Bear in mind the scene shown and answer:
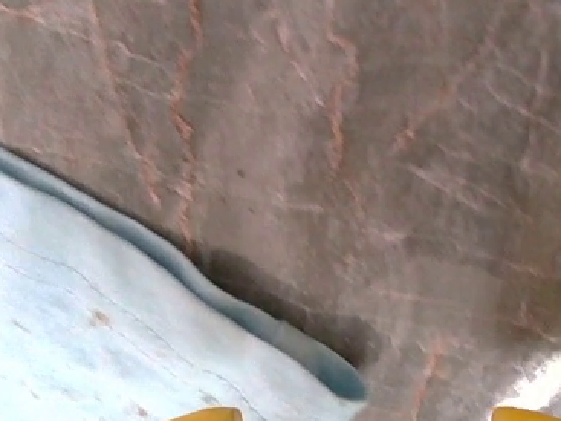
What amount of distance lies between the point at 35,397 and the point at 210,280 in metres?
0.061

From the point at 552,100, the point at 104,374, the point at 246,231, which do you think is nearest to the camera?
the point at 552,100

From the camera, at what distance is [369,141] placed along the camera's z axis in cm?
9.2

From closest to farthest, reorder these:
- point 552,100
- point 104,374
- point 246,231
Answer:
point 552,100
point 246,231
point 104,374

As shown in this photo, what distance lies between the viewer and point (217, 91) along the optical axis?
0.319ft

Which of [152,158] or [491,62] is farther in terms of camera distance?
[152,158]

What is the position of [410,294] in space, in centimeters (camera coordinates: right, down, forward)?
(2.2, 1.4, 10.1)

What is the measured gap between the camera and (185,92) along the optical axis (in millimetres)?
99

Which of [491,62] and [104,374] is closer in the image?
[491,62]

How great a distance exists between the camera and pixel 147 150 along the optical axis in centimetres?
10.7

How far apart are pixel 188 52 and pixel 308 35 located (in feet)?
0.065

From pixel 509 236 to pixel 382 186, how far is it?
0.022 m

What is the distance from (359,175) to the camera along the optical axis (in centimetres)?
9.5

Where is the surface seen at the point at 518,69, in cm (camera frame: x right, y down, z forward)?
(3.3, -2.0, 8.0)

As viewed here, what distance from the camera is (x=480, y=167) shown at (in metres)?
0.087

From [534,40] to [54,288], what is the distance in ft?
0.336

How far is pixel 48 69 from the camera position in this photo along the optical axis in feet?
0.350

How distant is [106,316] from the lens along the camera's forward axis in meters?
0.127

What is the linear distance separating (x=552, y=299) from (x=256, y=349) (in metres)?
0.056

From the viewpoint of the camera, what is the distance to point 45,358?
0.456 feet

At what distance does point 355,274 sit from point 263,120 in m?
0.030

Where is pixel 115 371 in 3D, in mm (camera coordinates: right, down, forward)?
(-35, 34, 133)

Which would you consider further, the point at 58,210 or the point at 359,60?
the point at 58,210
